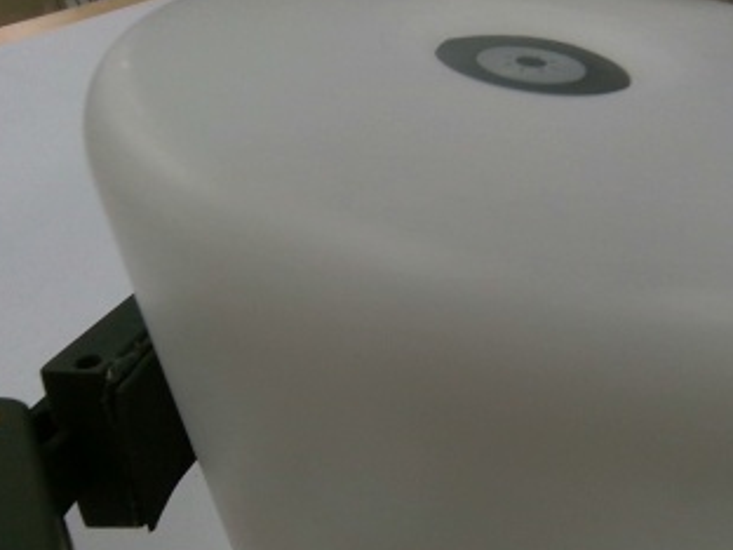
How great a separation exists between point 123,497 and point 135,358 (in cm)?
2.1

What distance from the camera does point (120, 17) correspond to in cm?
42.4

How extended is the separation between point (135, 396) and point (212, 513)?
78mm

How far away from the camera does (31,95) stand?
0.316 meters

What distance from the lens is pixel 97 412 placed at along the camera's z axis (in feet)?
0.239

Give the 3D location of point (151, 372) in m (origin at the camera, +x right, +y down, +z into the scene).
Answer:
(-0.031, 0.014, 0.078)

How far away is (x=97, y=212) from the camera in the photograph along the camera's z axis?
0.235m

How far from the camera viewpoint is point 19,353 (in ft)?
0.580

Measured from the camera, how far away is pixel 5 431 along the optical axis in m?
0.070

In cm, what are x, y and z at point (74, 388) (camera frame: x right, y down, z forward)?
(-4.0, 1.6, 7.3)

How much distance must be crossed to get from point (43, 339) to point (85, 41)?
294 mm

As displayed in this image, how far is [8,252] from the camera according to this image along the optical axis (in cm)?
21.3

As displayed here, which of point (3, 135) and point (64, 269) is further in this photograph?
point (3, 135)

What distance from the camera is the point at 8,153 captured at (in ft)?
0.878

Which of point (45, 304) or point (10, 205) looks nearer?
point (45, 304)

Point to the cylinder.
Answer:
[496,285]

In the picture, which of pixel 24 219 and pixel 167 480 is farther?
pixel 24 219

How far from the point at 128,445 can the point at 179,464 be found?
0.045 ft
